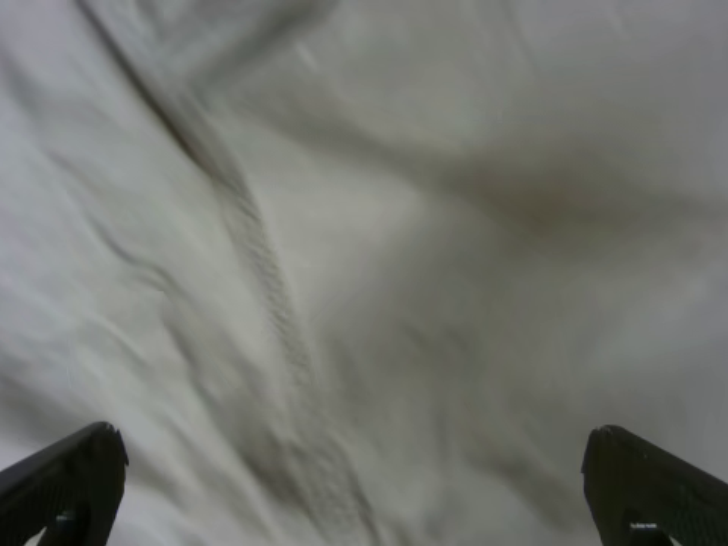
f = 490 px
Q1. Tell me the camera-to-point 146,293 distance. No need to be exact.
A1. The camera is 0.22 metres from point 146,293.

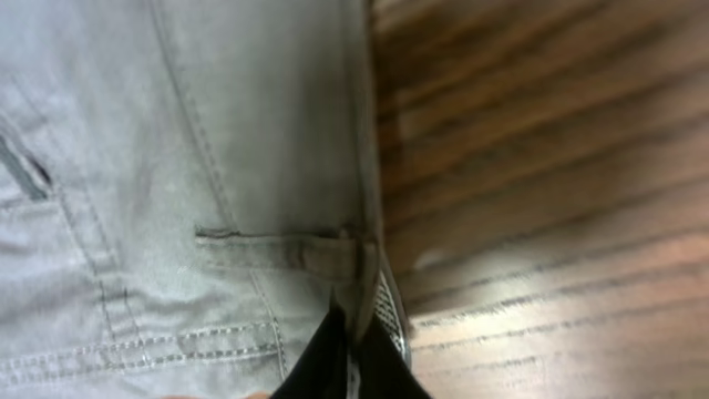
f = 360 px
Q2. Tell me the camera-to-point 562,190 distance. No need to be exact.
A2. The camera is 0.07 metres from point 562,190.

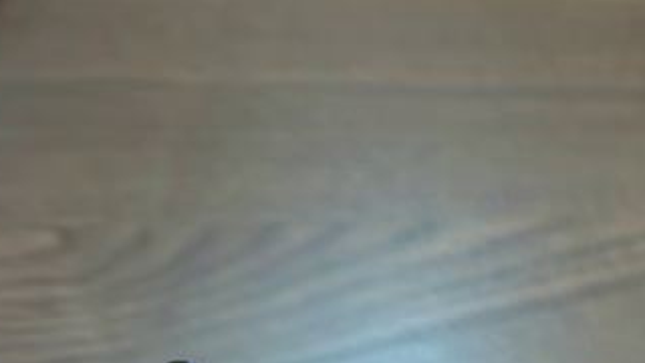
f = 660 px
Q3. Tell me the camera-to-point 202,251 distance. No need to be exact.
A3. The camera is 0.33 metres from point 202,251.

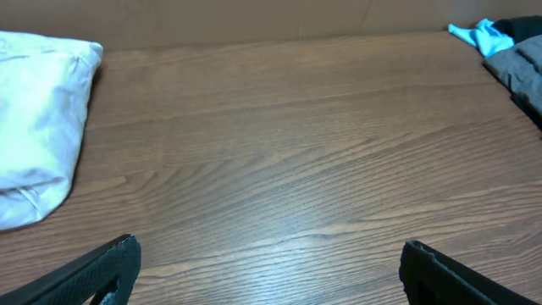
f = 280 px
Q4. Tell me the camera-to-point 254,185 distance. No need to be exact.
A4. The camera is 0.37 metres from point 254,185.

